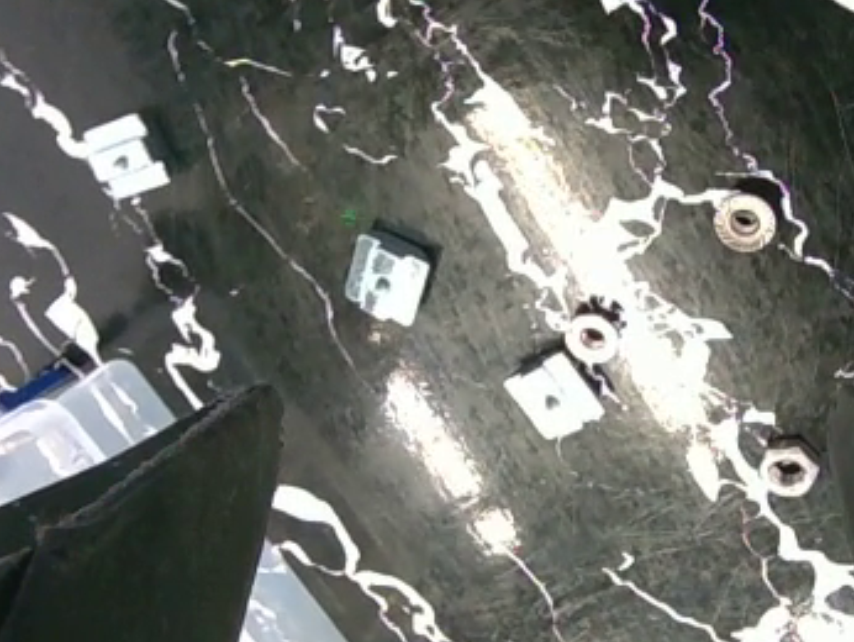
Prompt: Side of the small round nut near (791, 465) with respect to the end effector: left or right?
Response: right

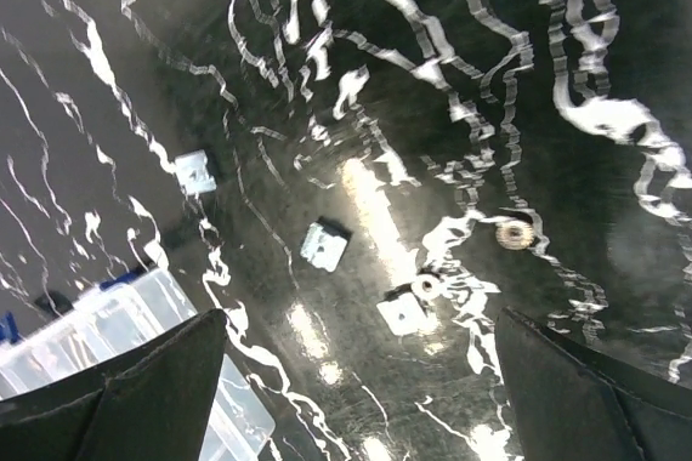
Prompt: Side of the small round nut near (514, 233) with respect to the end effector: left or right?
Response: right

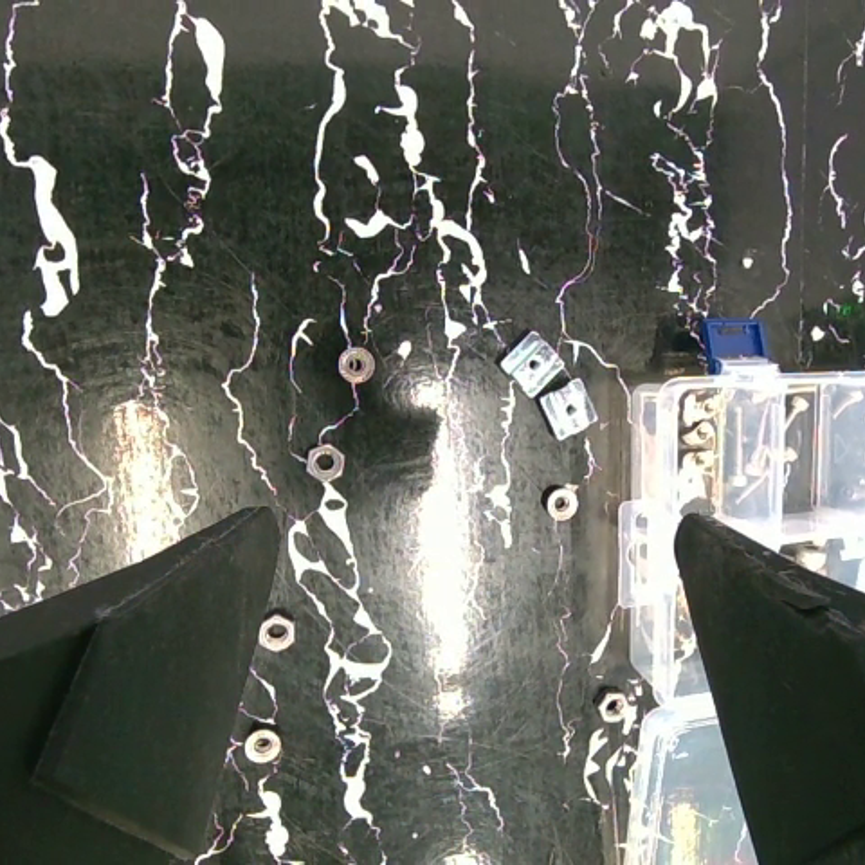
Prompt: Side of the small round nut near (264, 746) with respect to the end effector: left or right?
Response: left

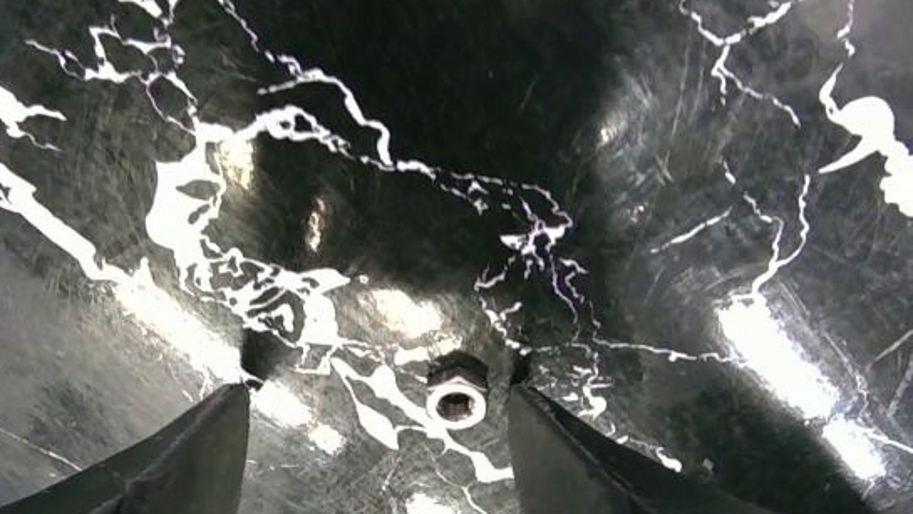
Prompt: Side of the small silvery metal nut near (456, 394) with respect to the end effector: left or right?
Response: right

